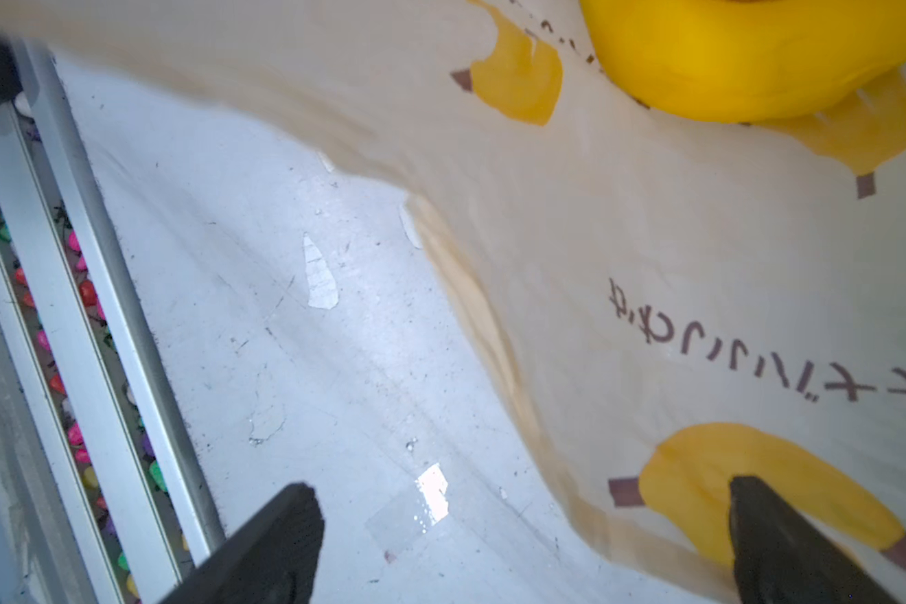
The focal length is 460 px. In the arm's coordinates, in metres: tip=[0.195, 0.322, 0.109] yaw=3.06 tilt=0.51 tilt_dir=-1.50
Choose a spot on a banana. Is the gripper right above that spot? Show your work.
Banana: at (757, 22)
Going straight down, the gripper lands at: (530, 385)
Offset right in the picture ≈ 0.078 m
Offset up in the picture ≈ 0.121 m
Picture right, in the arm's axes = (cos(yaw), sin(yaw)) = (cos(3.06), sin(3.06)) = (-0.997, 0.082)
Picture up, in the arm's axes = (-sin(yaw), cos(yaw)) = (-0.082, -0.997)
Move = offset right × picture right + offset up × picture up = 0.078 × (-0.997, 0.082) + 0.121 × (-0.082, -0.997) = (-0.088, -0.114) m
Goal = tip + move = (0.195, 0.322) + (-0.088, -0.114) = (0.107, 0.208) m
Distance to move = √((-0.088)² + (-0.114)²) = 0.144 m
Lined up (within 0.02 m)? 0.144 ≥ 0.02, so no
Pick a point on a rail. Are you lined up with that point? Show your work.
Rail: at (101, 273)
Going straight down, the gripper lands at: (530, 385)
Offset right in the picture ≈ -0.191 m
Offset up in the picture ≈ 0.043 m
Picture right, in the arm's axes = (cos(yaw), sin(yaw)) = (cos(3.06), sin(3.06)) = (-0.997, 0.082)
Picture up, in the arm's axes = (-sin(yaw), cos(yaw)) = (-0.082, -0.997)
Move = offset right × picture right + offset up × picture up = -0.191 × (-0.997, 0.082) + 0.043 × (-0.082, -0.997) = (0.187, -0.059) m
Goal = tip + move = (0.195, 0.322) + (0.187, -0.059) = (0.382, 0.263) m
Distance to move = √(0.187² + (-0.059)²) = 0.196 m
Lined up (within 0.02 m)? 0.196 ≥ 0.02, so no
